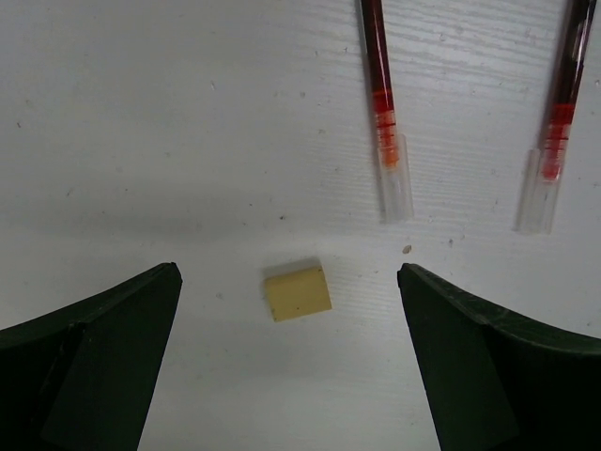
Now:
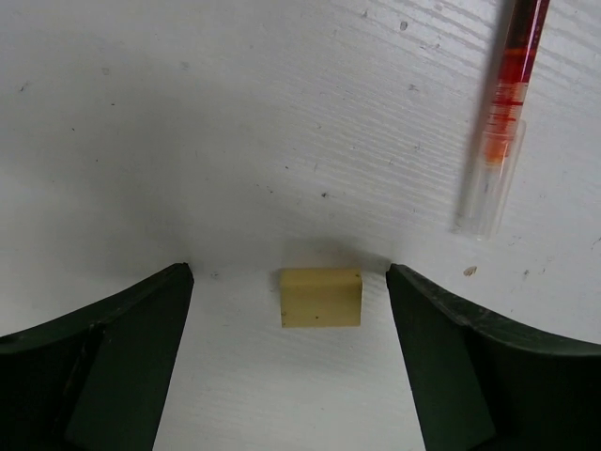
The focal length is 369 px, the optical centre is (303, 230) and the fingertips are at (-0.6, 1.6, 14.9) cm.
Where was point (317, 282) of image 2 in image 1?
[292, 281]
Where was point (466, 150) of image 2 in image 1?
[372, 163]
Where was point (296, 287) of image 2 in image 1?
[277, 288]
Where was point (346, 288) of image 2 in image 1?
[313, 281]
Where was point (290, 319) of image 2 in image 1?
[279, 314]
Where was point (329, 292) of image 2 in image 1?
[302, 286]
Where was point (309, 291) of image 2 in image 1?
[287, 289]
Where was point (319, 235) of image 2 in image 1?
[287, 247]
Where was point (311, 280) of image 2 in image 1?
[287, 281]
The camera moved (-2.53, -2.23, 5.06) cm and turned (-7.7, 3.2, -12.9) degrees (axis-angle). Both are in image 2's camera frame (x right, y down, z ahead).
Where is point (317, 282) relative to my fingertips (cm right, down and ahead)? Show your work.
In image 1: (292, 281)
Lens distortion: small
With the camera's turn undone = (292, 281) rotated by (7.7, -3.2, 12.9) degrees = (266, 226)
Parallax in y = 226 - 282 = -56 px
Pixels from centre = 226 - 230 = -4 px
Depth = (focal length * move down - pixels from centre * move ahead) / parallax = (369 * (-2.23) - (-4) * 5.06) / (-56) = (-822.87 - (-20.24)) / (-56) = -802.63 / (-56) = 14.3 cm
Right of the camera = (x - centre x) * depth / focal length = (317 - 303) * 14.3 / 369 = 0.5 cm
Down from the camera = (y - centre y) * depth / focal length = (282 - 230) * 14.3 / 369 = 2.0 cm
Offset = (right, down, depth) - fingertips = (0.5, 2.0, 14.3) - (-0.6, 1.6, 14.9) = (1.1, 0.4, -0.6) cm
Between the fingers? yes
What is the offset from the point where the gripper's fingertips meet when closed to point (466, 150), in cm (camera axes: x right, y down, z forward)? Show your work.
In image 1: (372, 163)
Lens distortion: small
With the camera's turn undone = (372, 163) rotated by (7.7, -3.2, 12.9) degrees = (372, 127)
Parallax in x = 372 - 466 = -94 px
Pixels from centre = 372 - 303 = 69 px
Depth = (focal length * move right - pixels from centre * move ahead) / parallax = (369 * (-2.53) - 69 * 5.06) / (-94) = (-933.57 - 349.14) / (-94) = -1282.71 / (-94) = 13.6 cm
Right of the camera = (x - centre x) * depth / focal length = (466 - 303) * 13.6 / 369 = 6.0 cm
Down from the camera = (y - centre y) * depth / focal length = (150 - 230) * 13.6 / 369 = -2.9 cm
Offset = (right, down, depth) - fingertips = (6.0, -2.9, 13.6) - (-0.6, 1.6, 14.9) = (6.6, -4.5, -1.3) cm
Between the fingers? no
